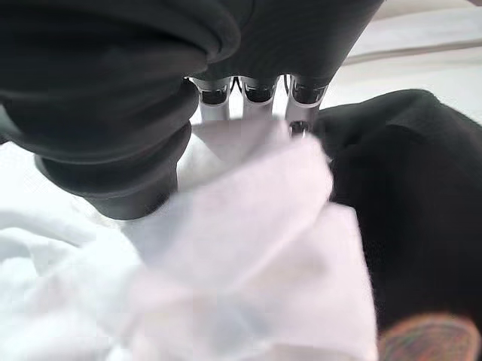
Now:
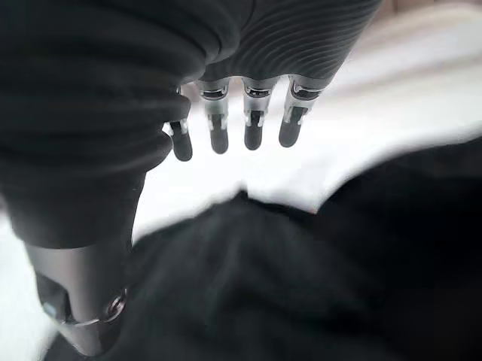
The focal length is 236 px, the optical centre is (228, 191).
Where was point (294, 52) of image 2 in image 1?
on the gripper
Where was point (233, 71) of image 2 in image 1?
on the gripper
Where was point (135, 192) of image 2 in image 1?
on the gripper
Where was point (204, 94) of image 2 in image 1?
on the gripper
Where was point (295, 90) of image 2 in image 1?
on the gripper
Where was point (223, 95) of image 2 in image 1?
on the gripper
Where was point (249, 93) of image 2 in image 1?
on the gripper
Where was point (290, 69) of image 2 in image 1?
on the gripper
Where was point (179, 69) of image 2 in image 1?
on the gripper
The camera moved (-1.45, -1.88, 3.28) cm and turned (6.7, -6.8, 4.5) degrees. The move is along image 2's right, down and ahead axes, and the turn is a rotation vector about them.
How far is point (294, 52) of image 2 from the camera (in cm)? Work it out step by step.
Match in image 1: it moves with the camera, so can't triangulate
Estimated depth ≈ 9.0 cm
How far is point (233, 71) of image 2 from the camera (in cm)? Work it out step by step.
Match in image 1: it moves with the camera, so can't triangulate
Estimated depth ≈ 10.3 cm
